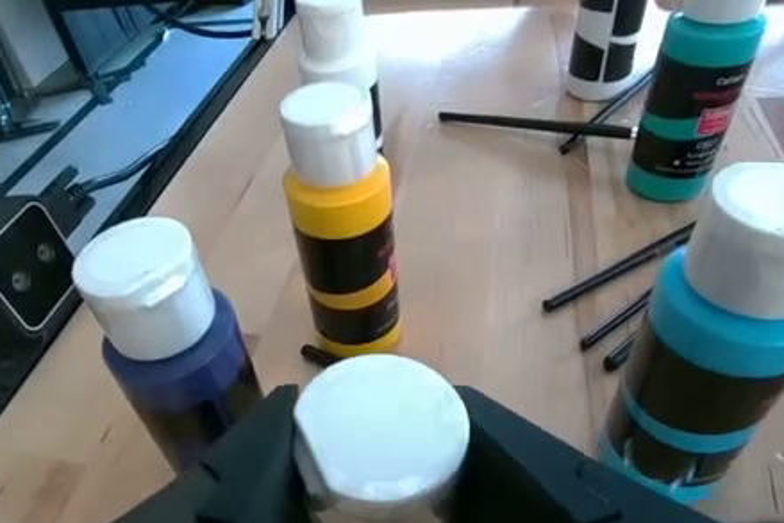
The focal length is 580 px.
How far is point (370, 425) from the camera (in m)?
0.087
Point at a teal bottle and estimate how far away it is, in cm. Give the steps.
Position in the image: (711, 40)
Edge pixels: (656, 77), (736, 101)
Apparent size = √((736 − 656)² + (101 − 77)²) = 84 px
Actual size ≈ 3.2 cm
Depth = focal length × actual size ÷ apparent size = 580 × 3.2 ÷ 84 = 22.1 cm
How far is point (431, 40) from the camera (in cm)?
42.9
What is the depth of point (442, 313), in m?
0.236
